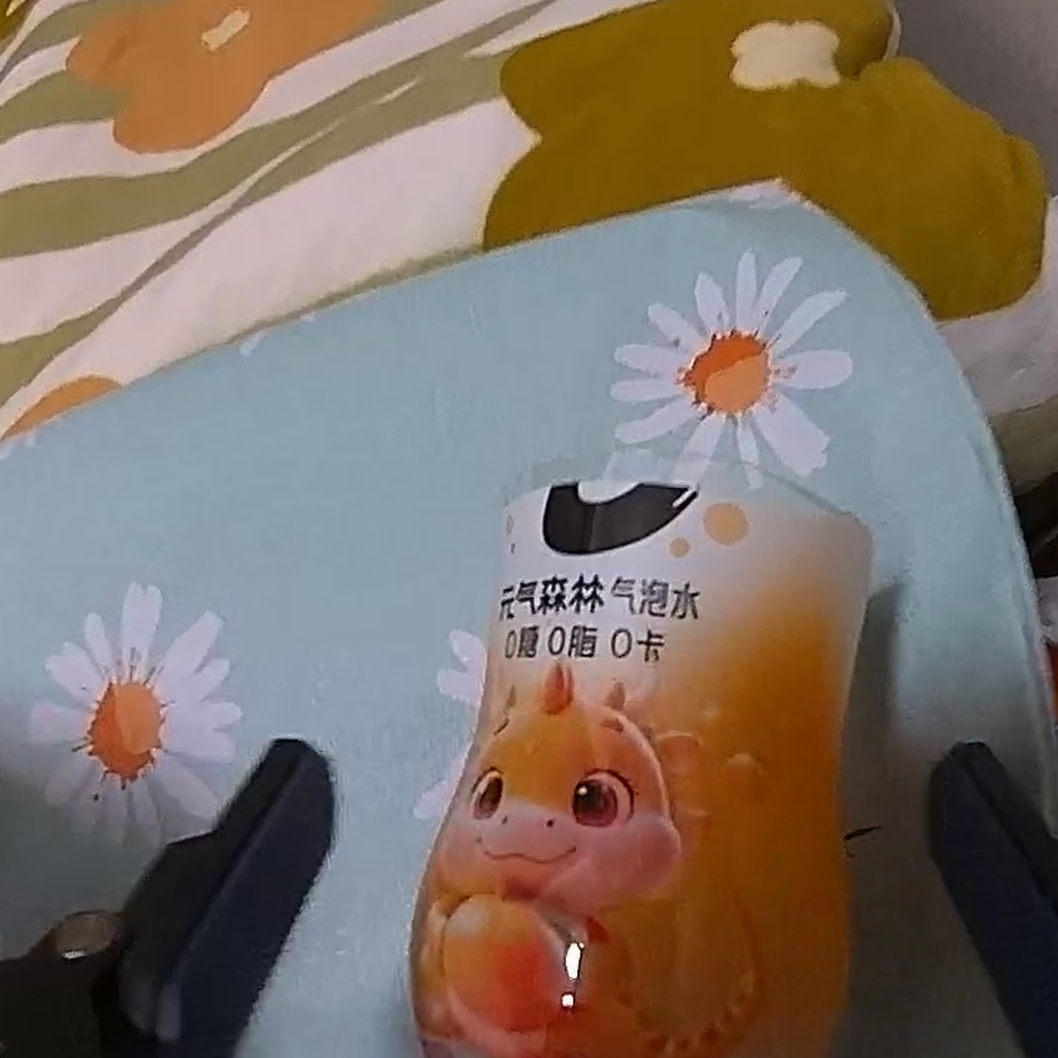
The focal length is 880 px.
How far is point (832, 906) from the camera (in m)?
0.10
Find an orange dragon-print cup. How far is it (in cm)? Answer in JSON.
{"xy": [633, 906], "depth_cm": 9.1}
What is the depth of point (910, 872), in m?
0.14
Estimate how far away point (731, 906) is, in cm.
9.3
